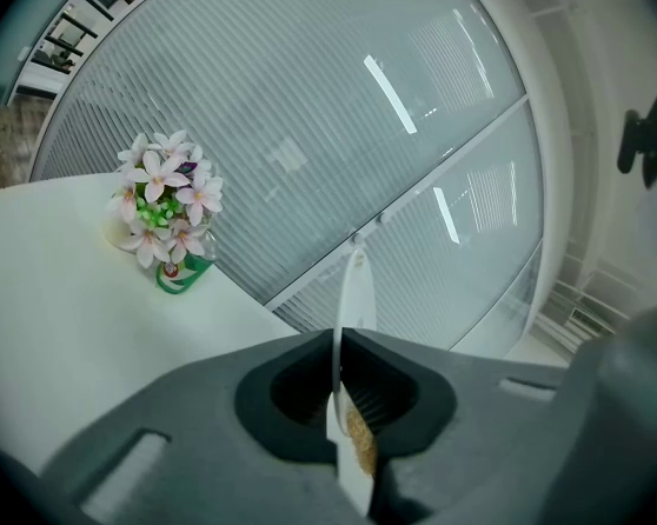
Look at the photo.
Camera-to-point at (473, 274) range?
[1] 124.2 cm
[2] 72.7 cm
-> [2]
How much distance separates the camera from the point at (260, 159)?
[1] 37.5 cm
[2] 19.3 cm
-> [1]
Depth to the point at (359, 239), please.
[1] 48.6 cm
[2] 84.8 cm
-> [1]
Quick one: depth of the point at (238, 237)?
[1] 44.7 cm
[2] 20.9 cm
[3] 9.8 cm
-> [1]
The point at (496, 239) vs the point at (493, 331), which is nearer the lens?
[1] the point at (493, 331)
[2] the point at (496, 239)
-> [2]
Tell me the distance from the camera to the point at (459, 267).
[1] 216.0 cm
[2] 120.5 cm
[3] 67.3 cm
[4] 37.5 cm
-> [3]
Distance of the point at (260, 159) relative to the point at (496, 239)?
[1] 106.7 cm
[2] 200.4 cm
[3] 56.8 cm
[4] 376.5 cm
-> [1]
